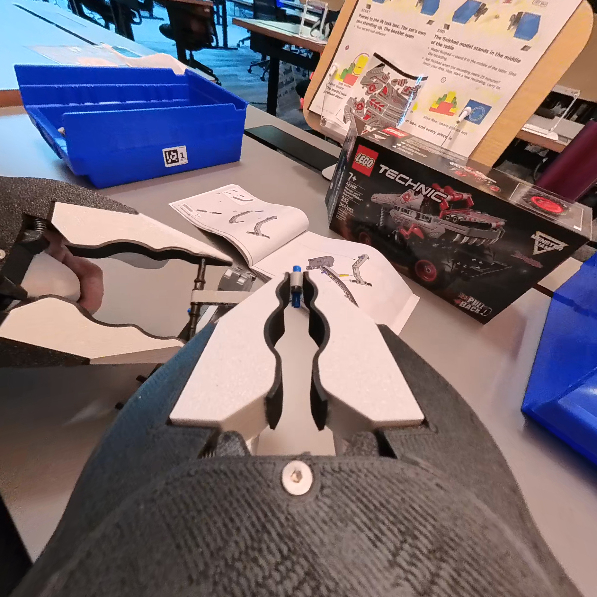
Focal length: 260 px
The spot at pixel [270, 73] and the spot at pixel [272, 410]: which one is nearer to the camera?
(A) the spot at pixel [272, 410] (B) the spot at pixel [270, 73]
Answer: A
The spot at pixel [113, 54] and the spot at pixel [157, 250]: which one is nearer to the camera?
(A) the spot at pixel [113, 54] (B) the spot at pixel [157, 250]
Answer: B
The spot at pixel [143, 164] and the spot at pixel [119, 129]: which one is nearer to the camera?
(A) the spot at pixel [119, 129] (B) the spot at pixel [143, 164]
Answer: A
